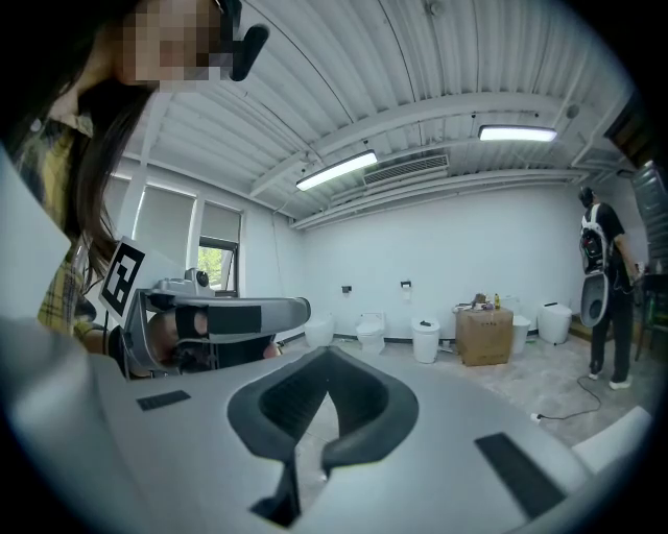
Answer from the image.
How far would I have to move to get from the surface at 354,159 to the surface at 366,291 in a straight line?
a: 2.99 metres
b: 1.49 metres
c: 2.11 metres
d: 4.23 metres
c: 2.11 metres
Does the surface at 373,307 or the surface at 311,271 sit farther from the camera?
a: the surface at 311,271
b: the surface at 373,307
a: the surface at 311,271
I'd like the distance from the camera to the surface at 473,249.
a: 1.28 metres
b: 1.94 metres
b: 1.94 metres
